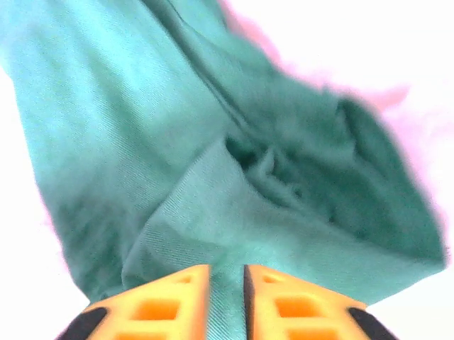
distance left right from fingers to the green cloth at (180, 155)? 3.1 centimeters to the left, more or less.
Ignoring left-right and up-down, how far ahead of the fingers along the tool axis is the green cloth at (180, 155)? Close to 10.2 centimeters.
